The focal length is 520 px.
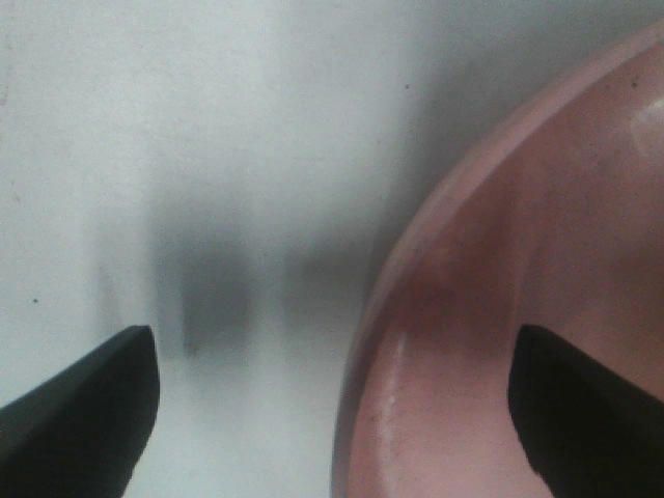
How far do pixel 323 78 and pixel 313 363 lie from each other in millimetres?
72

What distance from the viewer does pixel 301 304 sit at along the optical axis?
0.132 metres

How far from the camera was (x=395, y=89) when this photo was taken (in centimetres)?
11.9

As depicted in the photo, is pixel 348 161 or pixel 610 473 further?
pixel 348 161

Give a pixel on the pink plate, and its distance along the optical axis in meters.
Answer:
(415, 271), 0.124 meters

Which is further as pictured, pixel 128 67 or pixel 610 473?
pixel 128 67

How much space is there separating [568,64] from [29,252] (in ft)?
0.438

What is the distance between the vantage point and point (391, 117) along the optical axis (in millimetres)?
121

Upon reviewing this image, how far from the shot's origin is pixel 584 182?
0.397ft

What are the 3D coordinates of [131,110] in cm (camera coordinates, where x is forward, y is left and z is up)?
(11.7, 4.5, 2.7)

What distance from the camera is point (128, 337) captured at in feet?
0.351

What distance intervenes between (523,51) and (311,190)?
58 millimetres

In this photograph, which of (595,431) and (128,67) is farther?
(128,67)

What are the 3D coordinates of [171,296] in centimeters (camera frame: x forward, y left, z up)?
(12.9, 4.0, -1.7)

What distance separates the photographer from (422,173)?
0.410 ft

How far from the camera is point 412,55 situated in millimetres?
118

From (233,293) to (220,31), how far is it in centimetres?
6.1

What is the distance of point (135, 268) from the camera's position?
0.127 metres
